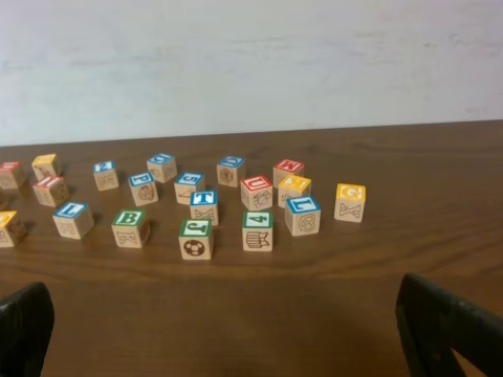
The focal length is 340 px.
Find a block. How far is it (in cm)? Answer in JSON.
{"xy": [196, 237], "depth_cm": 33.4}
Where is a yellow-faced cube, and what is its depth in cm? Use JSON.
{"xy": [3, 228], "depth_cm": 37.5}
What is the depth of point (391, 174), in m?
0.461
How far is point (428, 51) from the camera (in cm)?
53.7
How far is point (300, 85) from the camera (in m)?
0.574
